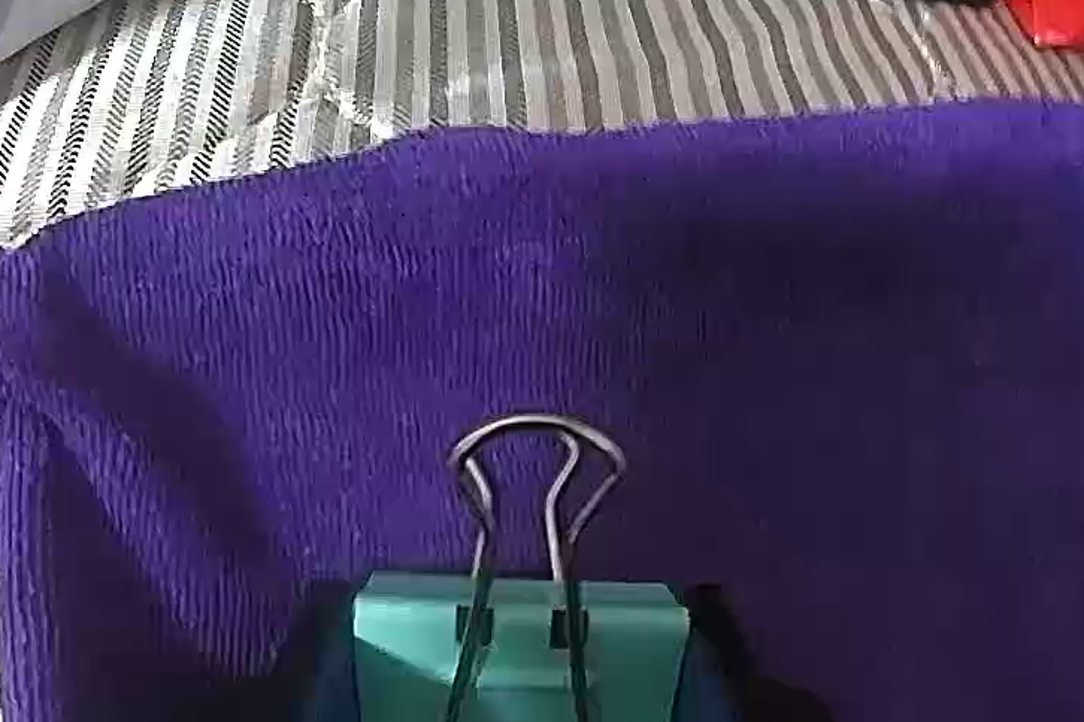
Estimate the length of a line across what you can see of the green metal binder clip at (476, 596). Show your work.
Actual size ≈ 3.9 cm
Endpoints: (357, 596), (675, 596)
Apparent size = 675 − 357 = 318 px
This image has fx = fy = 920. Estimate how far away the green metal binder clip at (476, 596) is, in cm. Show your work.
Depth = focal length × actual size ÷ apparent size = 920 × 3.9 ÷ 318 = 11.3 cm
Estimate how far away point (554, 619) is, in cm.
10.8
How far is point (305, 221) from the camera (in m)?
0.123
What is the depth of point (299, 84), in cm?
18.8
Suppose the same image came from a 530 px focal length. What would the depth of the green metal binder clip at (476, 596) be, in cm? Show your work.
Depth = focal length × actual size ÷ apparent size = 530 × 3.9 ÷ 318 = 6.5 cm
